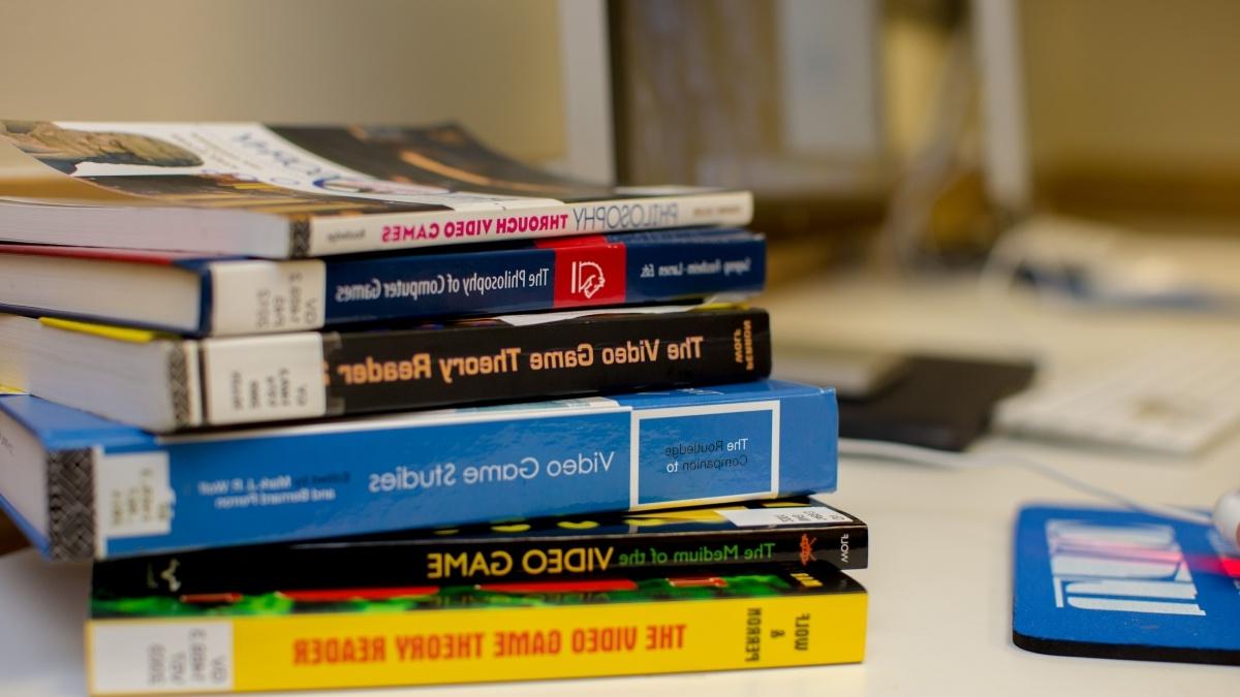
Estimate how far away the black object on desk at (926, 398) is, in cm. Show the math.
Endpoints: (840, 437), (1035, 365)
Real size ~ 13.9 cm
Size in the image = sqrt((1035 - 840)**2 + (437 - 365)**2) = 208 px
Focal length ~ 1240 px
Distance = focal length * real size / size in the image = 1240 * 13.9 / 208 = 82.9 cm
